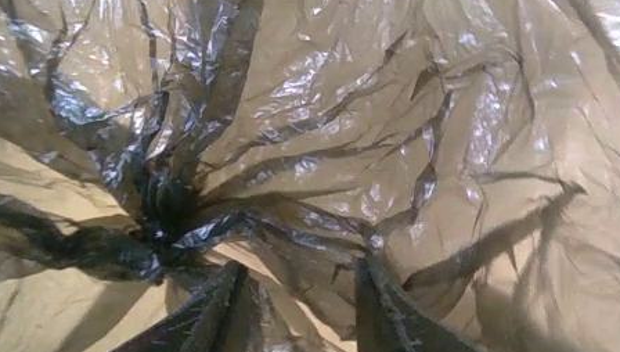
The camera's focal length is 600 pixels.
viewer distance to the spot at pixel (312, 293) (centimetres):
17.6
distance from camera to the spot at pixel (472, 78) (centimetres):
18.7
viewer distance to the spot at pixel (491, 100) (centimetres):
18.8
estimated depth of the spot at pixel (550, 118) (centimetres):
19.0
